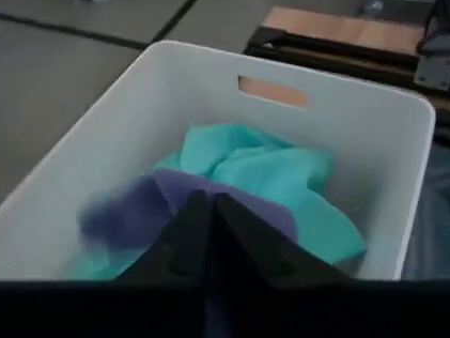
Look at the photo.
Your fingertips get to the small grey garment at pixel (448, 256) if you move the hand 291 millimeters to the right, 191 millimeters down and 228 millimeters forward.
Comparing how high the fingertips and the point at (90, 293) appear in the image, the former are higher.
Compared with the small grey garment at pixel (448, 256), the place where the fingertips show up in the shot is higher.
